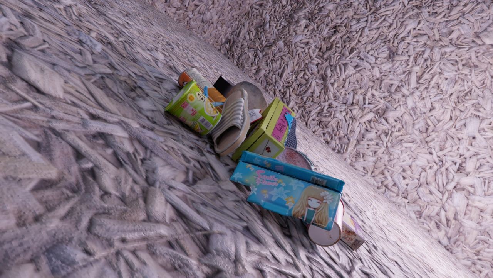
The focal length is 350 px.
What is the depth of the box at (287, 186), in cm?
74.6
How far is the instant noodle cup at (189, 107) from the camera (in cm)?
83.7
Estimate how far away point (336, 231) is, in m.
0.747
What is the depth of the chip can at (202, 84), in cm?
108.0
